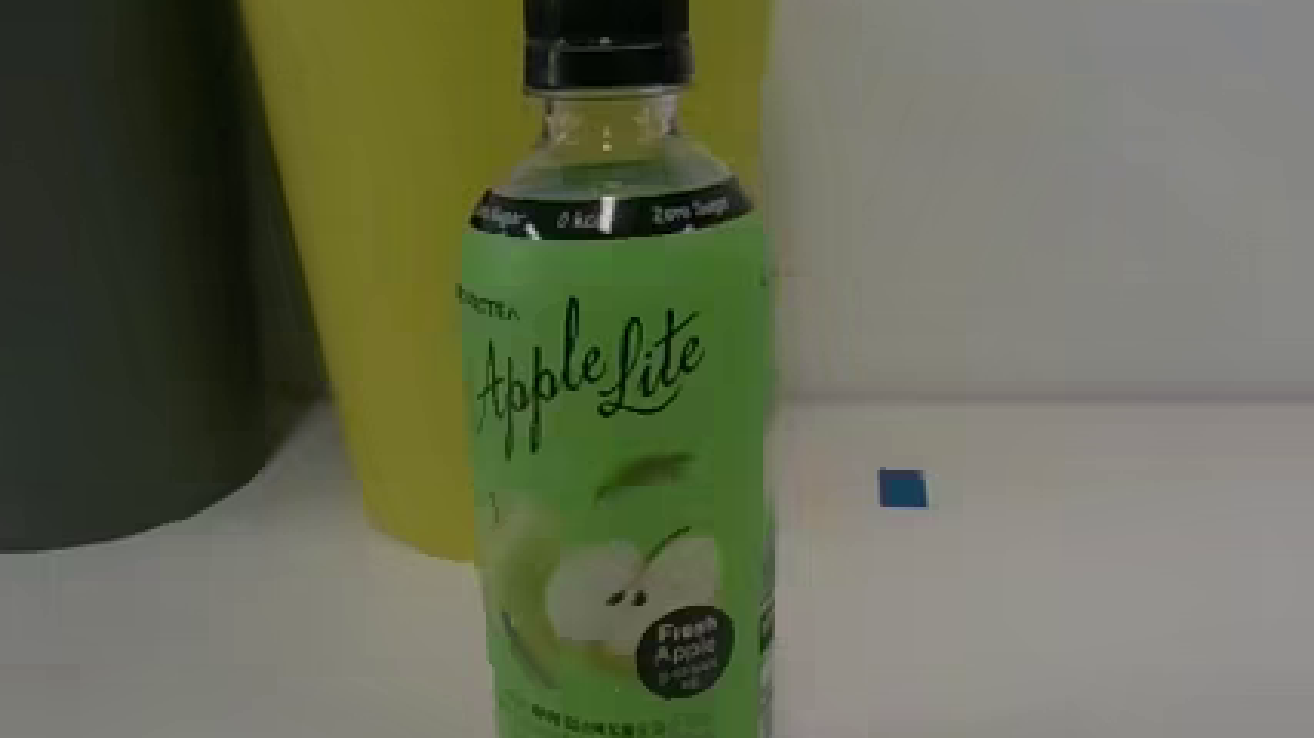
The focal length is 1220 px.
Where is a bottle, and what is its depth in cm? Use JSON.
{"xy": [620, 315], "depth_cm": 20.9}
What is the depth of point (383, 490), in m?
0.46
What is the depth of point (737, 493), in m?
0.23
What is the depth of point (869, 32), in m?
0.53
